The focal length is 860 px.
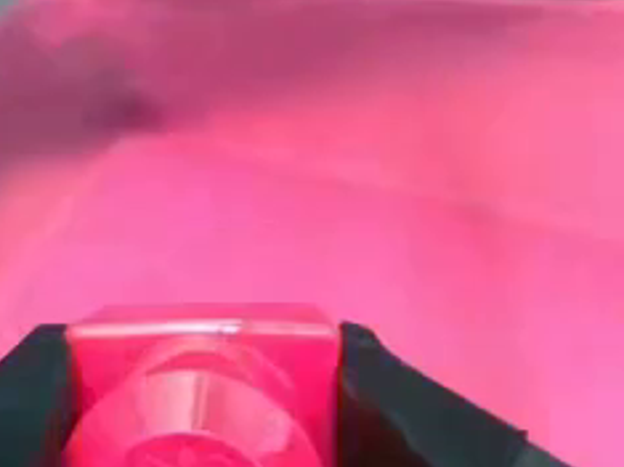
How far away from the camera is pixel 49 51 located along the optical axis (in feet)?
0.91

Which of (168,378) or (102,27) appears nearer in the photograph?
(168,378)

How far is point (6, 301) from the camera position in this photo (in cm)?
28.2

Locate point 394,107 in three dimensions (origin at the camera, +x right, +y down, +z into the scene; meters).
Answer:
(0.021, -0.034, 0.241)

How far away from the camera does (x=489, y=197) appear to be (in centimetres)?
24.5

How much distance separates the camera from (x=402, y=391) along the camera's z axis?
0.290 ft

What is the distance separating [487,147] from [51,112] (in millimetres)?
147

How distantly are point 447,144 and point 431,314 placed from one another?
0.05m

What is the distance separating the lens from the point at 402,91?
23.4cm

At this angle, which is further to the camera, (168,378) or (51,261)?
(51,261)

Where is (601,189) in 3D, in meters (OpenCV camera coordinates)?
(0.067, -0.011, 0.224)

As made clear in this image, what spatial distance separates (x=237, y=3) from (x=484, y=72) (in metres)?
0.07

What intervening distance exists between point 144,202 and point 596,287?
0.14 m

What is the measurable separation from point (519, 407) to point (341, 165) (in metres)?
0.09

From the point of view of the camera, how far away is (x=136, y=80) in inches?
11.47

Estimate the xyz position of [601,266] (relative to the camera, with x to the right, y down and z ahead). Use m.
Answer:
(0.067, 0.008, 0.227)

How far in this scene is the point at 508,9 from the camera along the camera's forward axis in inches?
7.56

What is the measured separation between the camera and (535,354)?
218 millimetres

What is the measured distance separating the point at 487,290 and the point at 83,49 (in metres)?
0.15

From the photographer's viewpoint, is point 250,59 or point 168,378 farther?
point 250,59

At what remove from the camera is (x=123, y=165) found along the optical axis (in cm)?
30.3
